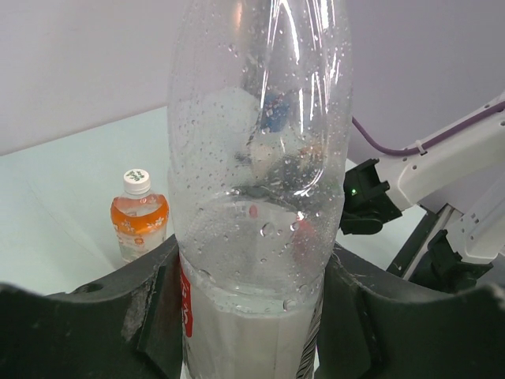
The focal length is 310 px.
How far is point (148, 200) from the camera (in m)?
0.380
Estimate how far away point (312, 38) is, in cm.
7.3
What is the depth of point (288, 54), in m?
0.073
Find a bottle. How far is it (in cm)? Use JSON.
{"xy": [139, 212], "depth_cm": 37.5}
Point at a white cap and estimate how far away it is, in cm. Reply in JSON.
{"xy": [136, 179], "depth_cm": 35.9}
